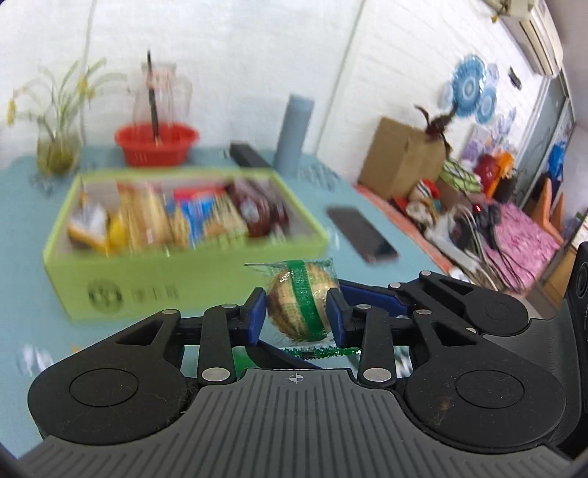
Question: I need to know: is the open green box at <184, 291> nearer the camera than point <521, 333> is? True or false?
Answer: False.

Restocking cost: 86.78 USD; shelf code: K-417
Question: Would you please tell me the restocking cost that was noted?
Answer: The restocking cost noted is 86.78 USD.

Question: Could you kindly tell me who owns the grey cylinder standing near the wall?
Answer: I'm sorry, but the photo can't show who owns the grey cylinder.

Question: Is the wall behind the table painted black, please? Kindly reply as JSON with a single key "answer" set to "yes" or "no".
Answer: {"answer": "no"}

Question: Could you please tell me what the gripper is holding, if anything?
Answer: The gripper is holding a rounded, tan-brown item in clear wrapping with a green band.

